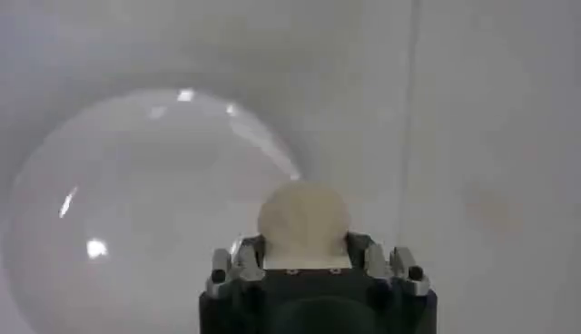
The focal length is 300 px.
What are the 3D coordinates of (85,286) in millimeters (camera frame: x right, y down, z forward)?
(-217, 121, 307)

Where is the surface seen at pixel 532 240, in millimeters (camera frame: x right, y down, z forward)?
(491, 140, 598)

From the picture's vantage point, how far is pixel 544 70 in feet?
1.922

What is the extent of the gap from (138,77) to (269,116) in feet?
0.508

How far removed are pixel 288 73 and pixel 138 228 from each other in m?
0.260

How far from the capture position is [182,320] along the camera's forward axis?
1.137 ft

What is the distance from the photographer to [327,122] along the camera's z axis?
414 millimetres

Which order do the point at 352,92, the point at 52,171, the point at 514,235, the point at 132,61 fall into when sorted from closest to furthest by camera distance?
the point at 52,171, the point at 132,61, the point at 352,92, the point at 514,235

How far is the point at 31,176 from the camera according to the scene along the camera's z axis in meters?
0.276

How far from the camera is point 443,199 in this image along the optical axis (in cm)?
50.2

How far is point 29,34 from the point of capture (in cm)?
28.7

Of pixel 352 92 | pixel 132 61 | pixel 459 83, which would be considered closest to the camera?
pixel 132 61

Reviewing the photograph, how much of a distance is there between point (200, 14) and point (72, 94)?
16.5cm

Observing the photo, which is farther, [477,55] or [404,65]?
[477,55]

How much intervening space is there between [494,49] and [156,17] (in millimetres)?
563

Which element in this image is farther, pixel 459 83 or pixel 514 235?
pixel 514 235

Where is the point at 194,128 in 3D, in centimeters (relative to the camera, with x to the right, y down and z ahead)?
(-11.2, -4.9, 33.8)

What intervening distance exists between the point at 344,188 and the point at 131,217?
0.903 feet

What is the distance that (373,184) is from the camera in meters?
0.448

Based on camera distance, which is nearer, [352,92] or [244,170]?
[244,170]

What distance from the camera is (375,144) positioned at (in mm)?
447

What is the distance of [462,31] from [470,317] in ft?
1.694

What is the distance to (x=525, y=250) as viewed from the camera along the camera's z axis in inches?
23.28
